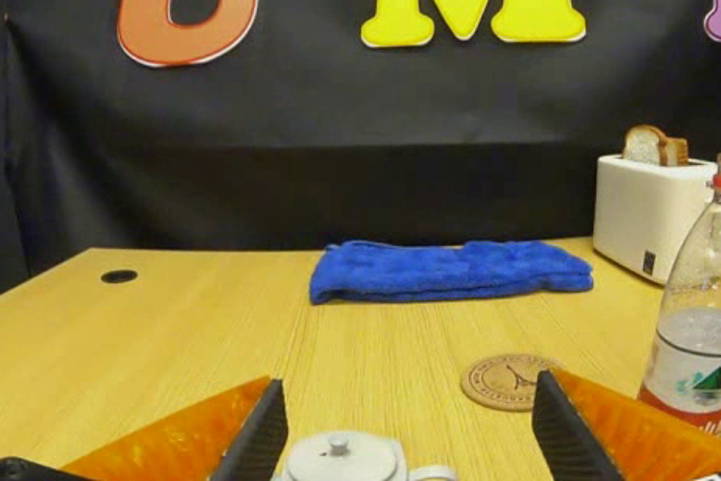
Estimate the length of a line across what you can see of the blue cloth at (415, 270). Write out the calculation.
Real span: about 33.6 cm
Endpoints: (313, 272), (588, 268)
Span in pixels = sqrt((588 - 313)^2 + (272 - 268)^2) = 275 px
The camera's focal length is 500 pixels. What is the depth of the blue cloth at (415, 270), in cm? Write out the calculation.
Depth = focal length * real span / span in pixels = 500 * 33.6 / 275 = 61.1 cm
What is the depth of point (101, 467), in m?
0.076
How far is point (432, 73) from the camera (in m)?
0.711
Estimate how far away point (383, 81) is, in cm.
71.5
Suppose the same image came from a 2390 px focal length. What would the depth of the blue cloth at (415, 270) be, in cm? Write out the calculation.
Depth = focal length * real span / span in pixels = 2390 * 33.6 / 275 = 292.0 cm
